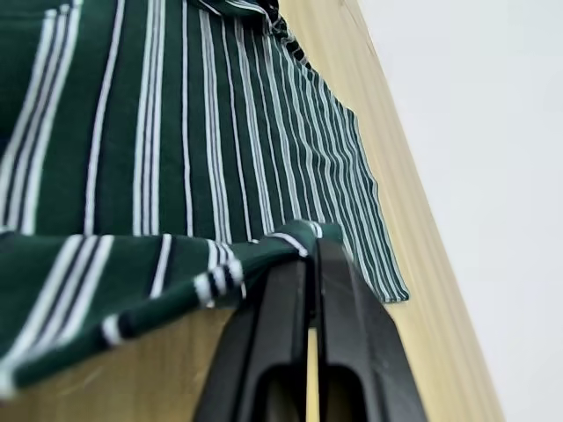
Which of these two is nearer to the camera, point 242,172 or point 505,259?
point 242,172

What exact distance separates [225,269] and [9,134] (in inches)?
3.44

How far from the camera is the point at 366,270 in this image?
303mm

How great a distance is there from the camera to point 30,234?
8.7 cm

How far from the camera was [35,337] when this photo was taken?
71 mm

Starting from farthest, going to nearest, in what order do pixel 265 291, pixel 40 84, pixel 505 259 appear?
pixel 505 259 > pixel 40 84 > pixel 265 291

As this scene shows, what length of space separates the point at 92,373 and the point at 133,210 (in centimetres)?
6.2

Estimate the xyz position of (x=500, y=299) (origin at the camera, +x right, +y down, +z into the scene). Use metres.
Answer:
(0.449, 0.158, 0.559)

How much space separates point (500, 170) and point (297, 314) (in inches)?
27.49

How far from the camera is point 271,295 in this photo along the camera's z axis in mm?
67

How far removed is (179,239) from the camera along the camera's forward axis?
0.334 feet

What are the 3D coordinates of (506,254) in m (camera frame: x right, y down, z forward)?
(0.464, 0.064, 0.564)

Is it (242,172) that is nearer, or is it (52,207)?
(52,207)

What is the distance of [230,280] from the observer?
0.08 meters

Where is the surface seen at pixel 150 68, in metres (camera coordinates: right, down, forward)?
(-0.075, -0.086, 0.148)

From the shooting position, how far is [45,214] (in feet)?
0.30

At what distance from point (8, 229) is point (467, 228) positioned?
719 mm

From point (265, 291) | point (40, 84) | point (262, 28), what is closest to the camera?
point (265, 291)

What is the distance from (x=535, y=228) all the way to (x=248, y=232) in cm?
64.4

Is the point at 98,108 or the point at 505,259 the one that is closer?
the point at 98,108

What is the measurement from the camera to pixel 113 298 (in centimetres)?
8.3

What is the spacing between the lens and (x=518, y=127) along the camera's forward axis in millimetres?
557

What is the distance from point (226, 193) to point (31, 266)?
3.94 inches
